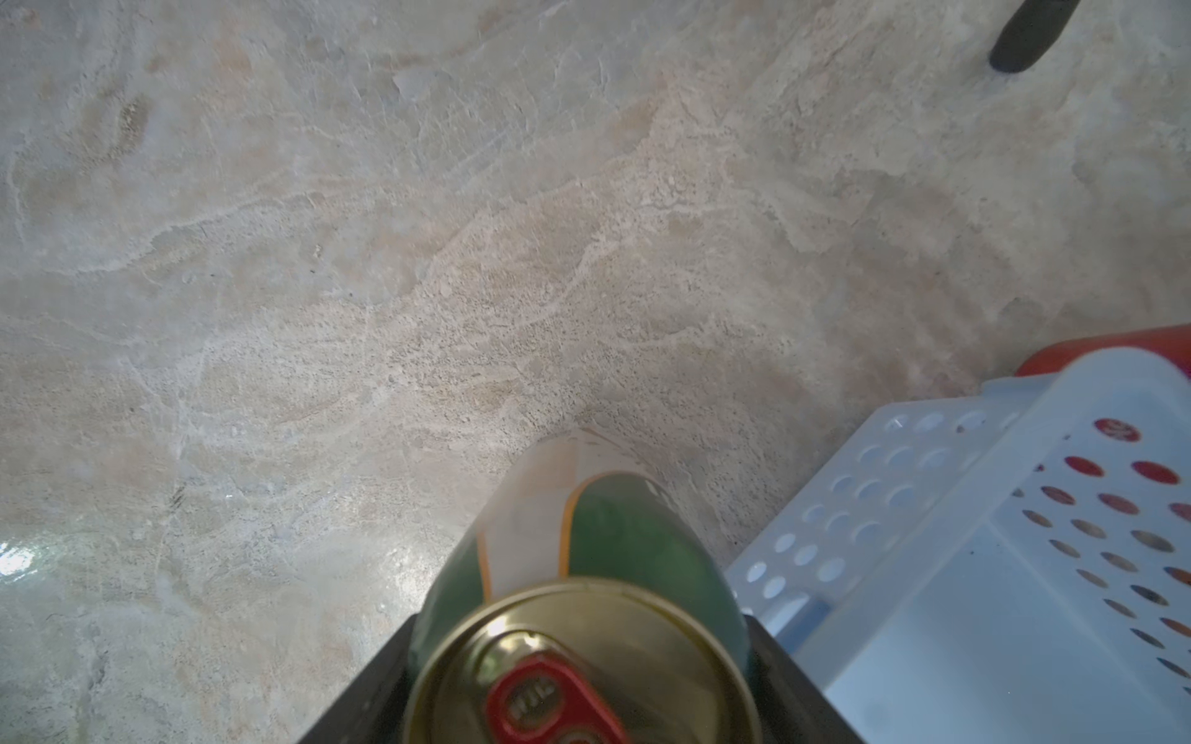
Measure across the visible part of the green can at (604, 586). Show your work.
Actual span ≈ 5.2 cm
Edges: (432, 586), (727, 586)
Apparent span = 727 - 432 = 295 px
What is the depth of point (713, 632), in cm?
6.5
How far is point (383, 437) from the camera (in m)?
0.18
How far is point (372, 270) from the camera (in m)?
0.18
